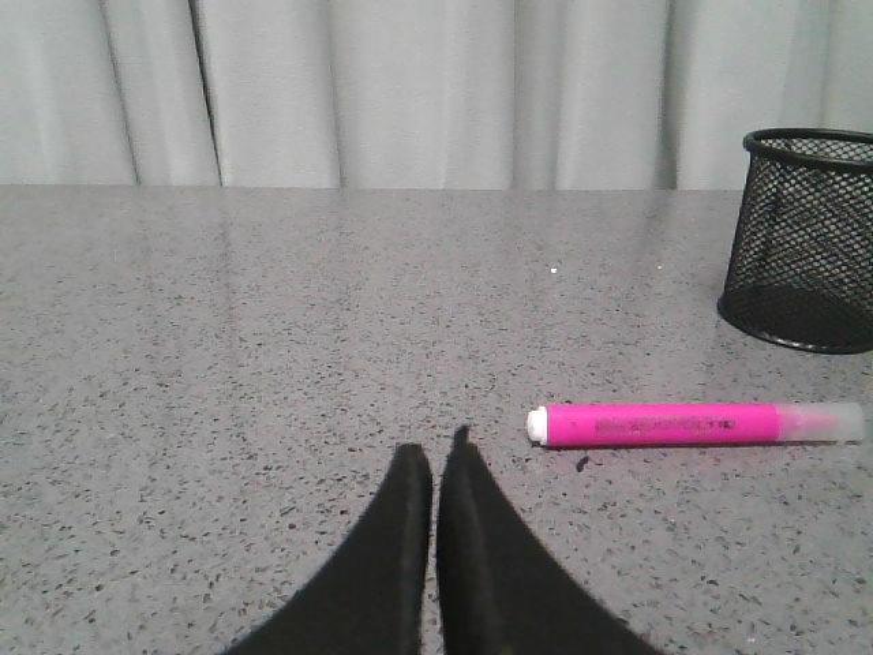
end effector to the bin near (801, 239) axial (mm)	218
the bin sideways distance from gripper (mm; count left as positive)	-179
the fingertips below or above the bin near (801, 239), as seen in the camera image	below
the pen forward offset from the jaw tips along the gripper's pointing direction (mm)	130
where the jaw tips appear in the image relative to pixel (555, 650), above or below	above
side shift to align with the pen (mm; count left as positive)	-101
